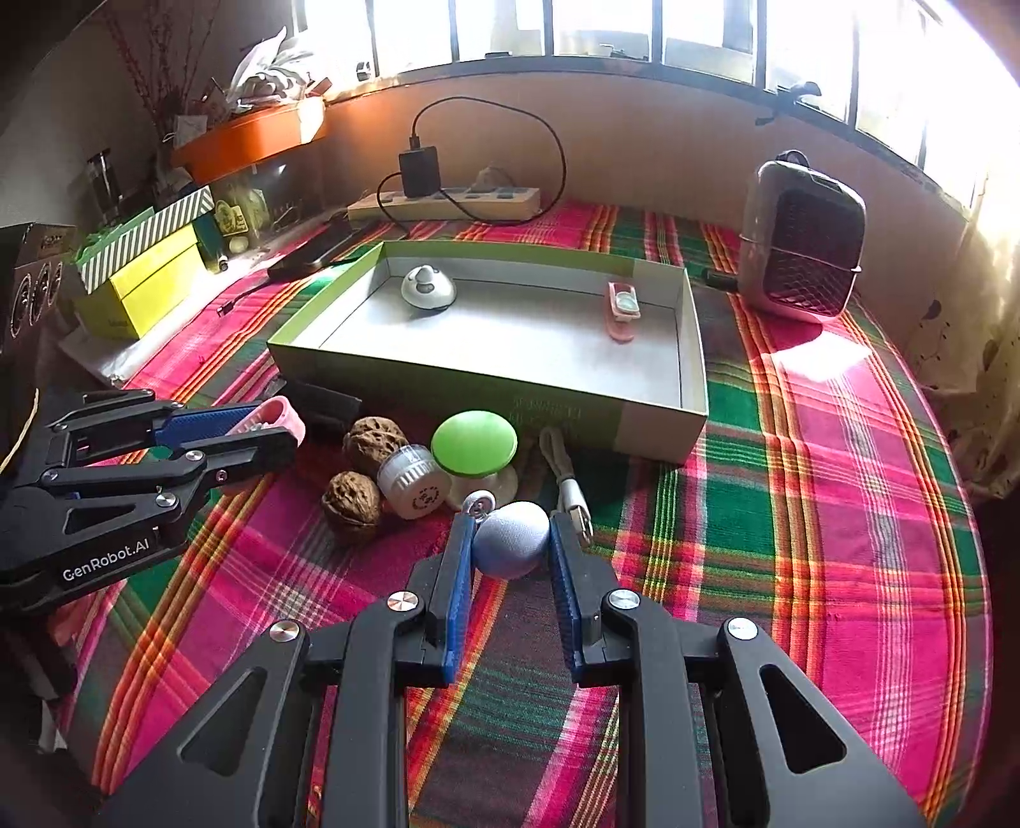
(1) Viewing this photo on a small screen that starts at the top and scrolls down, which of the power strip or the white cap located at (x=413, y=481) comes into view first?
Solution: the power strip
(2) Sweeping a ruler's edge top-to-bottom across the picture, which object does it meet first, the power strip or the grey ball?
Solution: the power strip
